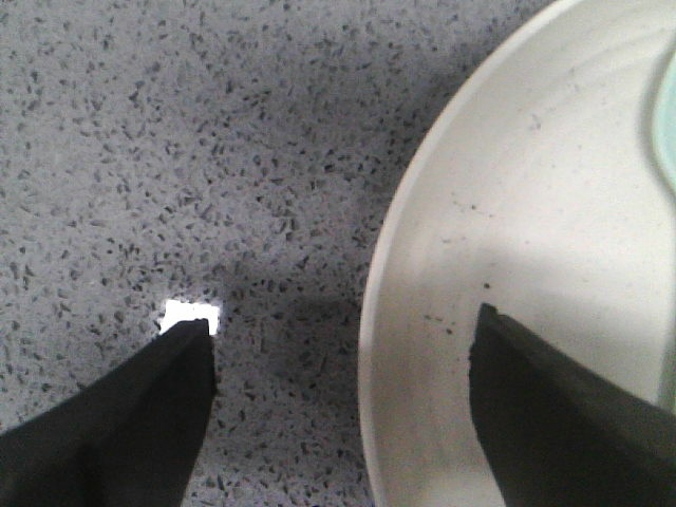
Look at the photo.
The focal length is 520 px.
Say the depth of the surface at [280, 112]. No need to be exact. roughly 14 cm
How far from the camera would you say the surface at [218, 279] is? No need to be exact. roughly 14 cm
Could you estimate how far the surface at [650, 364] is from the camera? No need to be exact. roughly 14 cm
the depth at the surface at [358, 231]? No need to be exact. roughly 14 cm
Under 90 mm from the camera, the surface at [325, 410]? no
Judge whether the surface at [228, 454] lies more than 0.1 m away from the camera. yes
